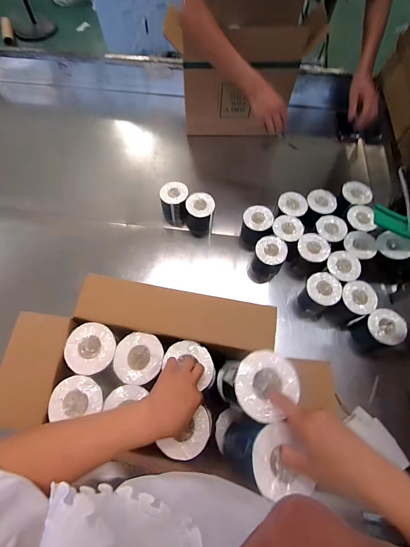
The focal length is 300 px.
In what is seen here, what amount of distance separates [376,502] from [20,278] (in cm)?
105.5

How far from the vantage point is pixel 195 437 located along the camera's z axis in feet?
1.713

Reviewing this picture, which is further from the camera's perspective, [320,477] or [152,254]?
[152,254]

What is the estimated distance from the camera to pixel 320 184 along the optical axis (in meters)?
1.614

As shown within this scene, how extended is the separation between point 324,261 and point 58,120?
1321mm

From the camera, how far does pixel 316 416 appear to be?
0.381 m

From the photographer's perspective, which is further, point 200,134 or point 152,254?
point 200,134

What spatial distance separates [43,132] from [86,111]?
21.6cm

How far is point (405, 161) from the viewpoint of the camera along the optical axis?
944mm

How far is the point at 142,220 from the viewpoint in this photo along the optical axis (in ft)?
3.429

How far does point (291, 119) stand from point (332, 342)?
1196 millimetres

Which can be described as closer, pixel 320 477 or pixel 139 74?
pixel 320 477

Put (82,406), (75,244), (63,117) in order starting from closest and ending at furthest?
(82,406) → (75,244) → (63,117)

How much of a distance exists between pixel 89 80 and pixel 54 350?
122.3cm

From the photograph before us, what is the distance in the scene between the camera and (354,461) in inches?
14.09

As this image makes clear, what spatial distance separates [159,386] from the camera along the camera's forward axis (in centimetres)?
45.8

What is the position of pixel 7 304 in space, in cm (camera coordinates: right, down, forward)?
(-64.2, 9.7, 95.0)

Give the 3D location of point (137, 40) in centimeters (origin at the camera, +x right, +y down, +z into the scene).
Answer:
(-51.5, -176.2, 208.1)

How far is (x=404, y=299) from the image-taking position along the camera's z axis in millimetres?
921

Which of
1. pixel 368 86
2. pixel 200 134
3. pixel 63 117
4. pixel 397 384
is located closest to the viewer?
pixel 368 86

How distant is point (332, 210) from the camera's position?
94.6cm

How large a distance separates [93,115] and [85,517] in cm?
149.9

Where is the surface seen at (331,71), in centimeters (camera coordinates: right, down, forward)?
(47.2, -76.1, 107.9)
